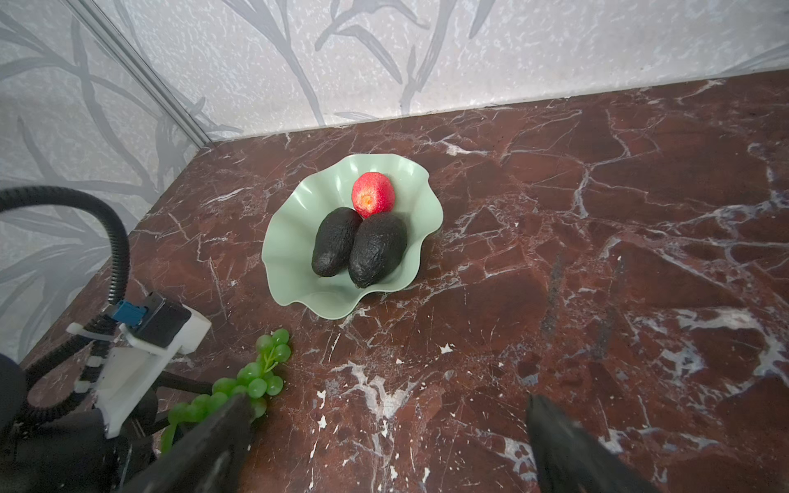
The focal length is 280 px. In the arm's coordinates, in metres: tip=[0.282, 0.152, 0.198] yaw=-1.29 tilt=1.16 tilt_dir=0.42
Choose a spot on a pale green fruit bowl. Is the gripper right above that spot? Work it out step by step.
Pale green fruit bowl: at (290, 238)
Where the gripper would land: (449, 451)
Offset right in the picture ~ -0.174 m
Offset up in the picture ~ 0.225 m
Picture right, in the arm's axes = (cos(yaw), sin(yaw)) = (cos(-1.29), sin(-1.29)) = (0.277, -0.961)
Picture up, in the arm's axes = (-sin(yaw), cos(yaw)) = (0.961, 0.277)
Move = offset right * picture right + offset up * picture up = -0.174 * (0.277, -0.961) + 0.225 * (0.961, 0.277) = (0.168, 0.230) m
Target = tip + move = (0.282, 0.152) + (0.168, 0.230) = (0.450, 0.382) m
Length of the move = sqrt(0.168**2 + 0.230**2) = 0.285 m
Lined up (within 0.02 m)? 0.285 >= 0.02, so no
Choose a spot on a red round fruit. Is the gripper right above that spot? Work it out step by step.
Red round fruit: at (372, 194)
Where the gripper would land: (449, 451)
Offset right in the picture ~ -0.050 m
Offset up in the picture ~ 0.243 m
Picture right, in the arm's axes = (cos(yaw), sin(yaw)) = (cos(-1.29), sin(-1.29)) = (0.277, -0.961)
Picture up, in the arm's axes = (-sin(yaw), cos(yaw)) = (0.961, 0.277)
Move = offset right * picture right + offset up * picture up = -0.050 * (0.277, -0.961) + 0.243 * (0.961, 0.277) = (0.220, 0.115) m
Target = tip + move = (0.282, 0.152) + (0.220, 0.115) = (0.502, 0.267) m
Length of the move = sqrt(0.220**2 + 0.115**2) = 0.248 m
Lined up (within 0.02 m)? 0.248 >= 0.02, so no
